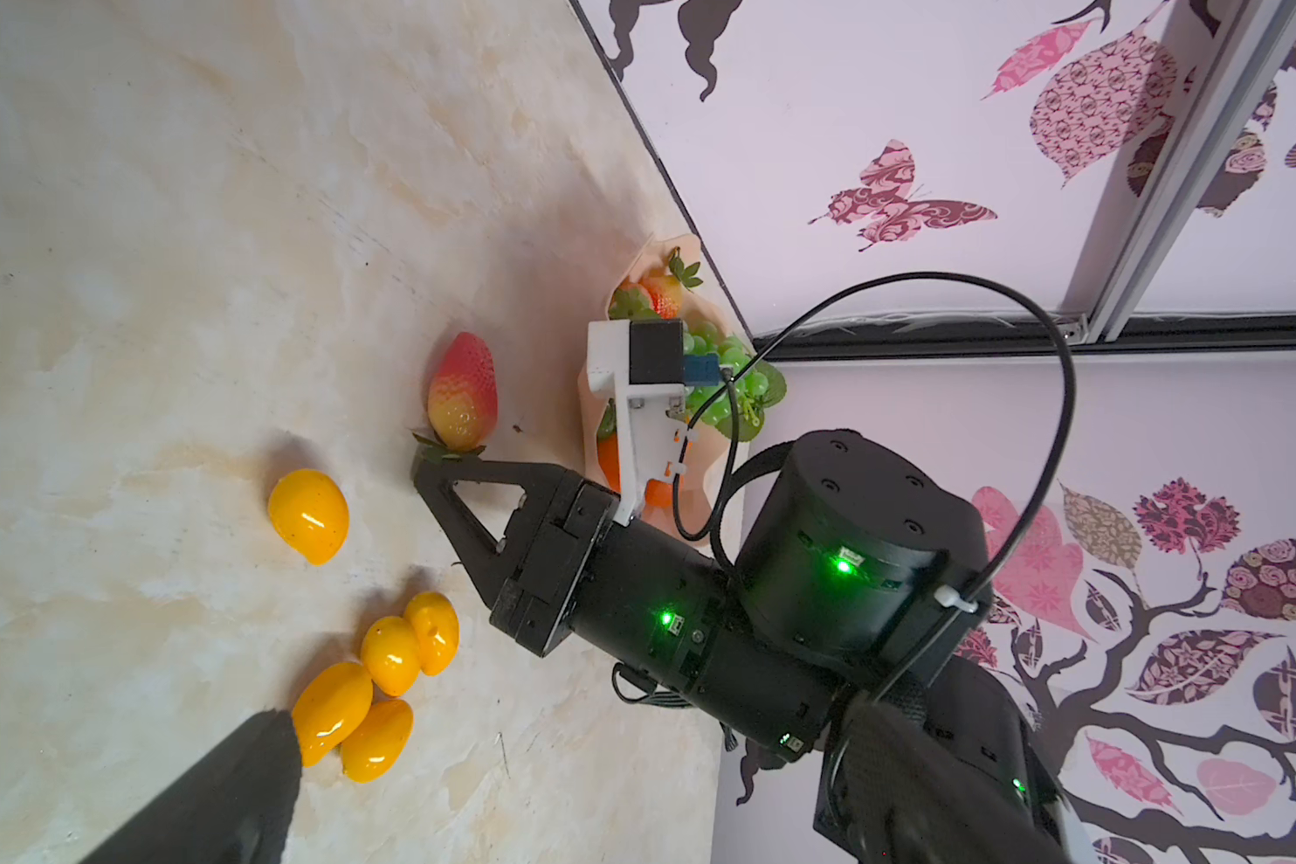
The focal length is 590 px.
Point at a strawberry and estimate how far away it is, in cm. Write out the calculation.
Location: (464, 383)
Edge pixels: (428, 393), (496, 393)
Apparent span = 496 − 428 = 68 px
Physical span ≈ 3.6 cm
Distance from the camera = focal length × physical span / apparent span = 590 × 3.6 / 68 = 31.2 cm
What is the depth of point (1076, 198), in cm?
61.9
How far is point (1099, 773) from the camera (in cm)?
66.3
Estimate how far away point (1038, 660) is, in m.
0.717
